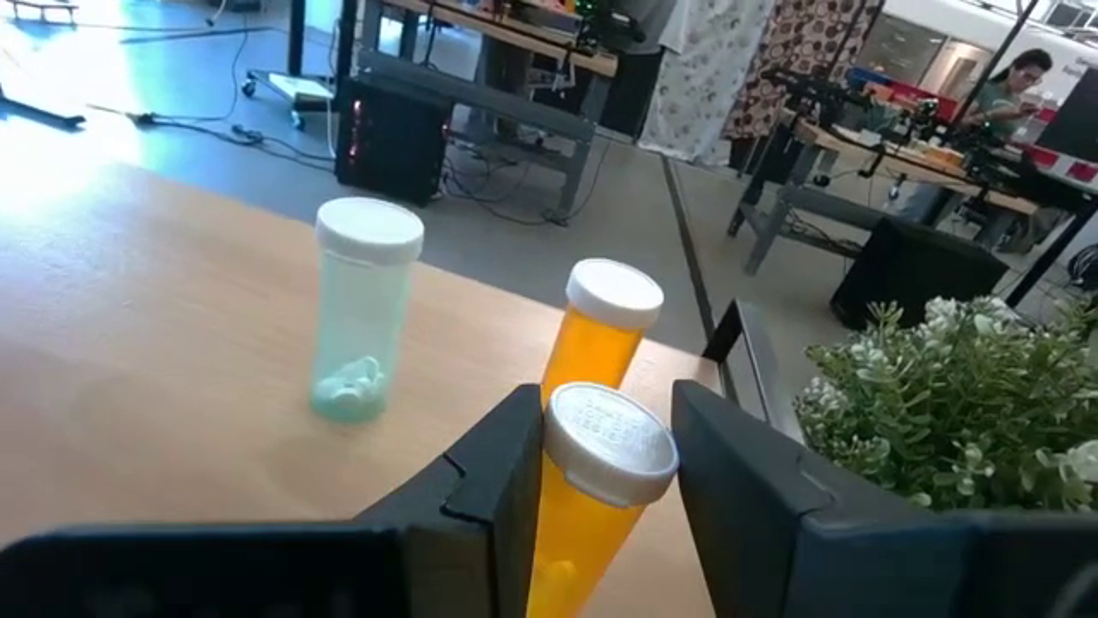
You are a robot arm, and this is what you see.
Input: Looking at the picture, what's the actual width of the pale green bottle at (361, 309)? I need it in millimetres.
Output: Roughly 22 mm.
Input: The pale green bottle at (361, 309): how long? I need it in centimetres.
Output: About 6.6 cm.
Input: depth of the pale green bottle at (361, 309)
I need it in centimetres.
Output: That's 14.5 cm.
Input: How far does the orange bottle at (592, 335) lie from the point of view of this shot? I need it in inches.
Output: About 6.0 in from the camera.
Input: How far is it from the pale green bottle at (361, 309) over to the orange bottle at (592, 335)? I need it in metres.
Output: Estimated: 0.062 m.
